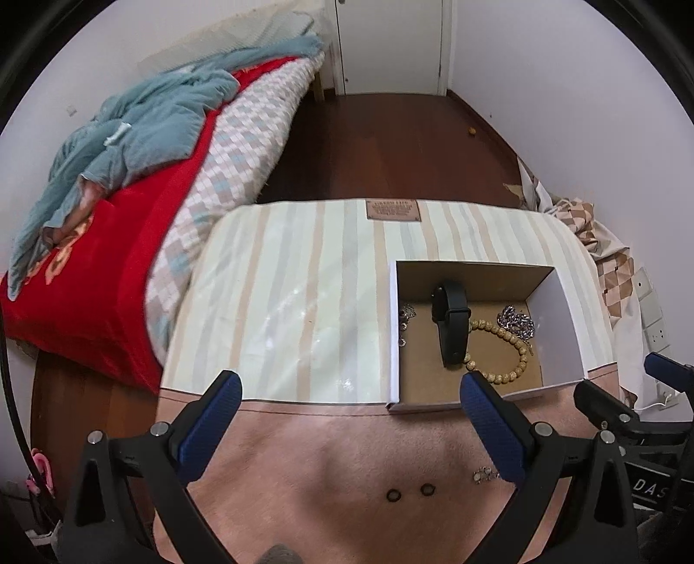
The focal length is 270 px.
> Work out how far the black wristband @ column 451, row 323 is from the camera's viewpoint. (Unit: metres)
0.219m
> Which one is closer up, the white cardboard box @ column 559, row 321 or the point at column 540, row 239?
The white cardboard box @ column 559, row 321
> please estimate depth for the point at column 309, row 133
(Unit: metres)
1.370m
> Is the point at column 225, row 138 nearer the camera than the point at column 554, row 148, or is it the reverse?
The point at column 225, row 138
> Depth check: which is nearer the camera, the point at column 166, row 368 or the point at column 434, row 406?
The point at column 434, row 406
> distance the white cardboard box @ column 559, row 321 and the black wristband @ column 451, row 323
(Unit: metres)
0.122m
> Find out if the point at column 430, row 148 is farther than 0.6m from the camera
Yes
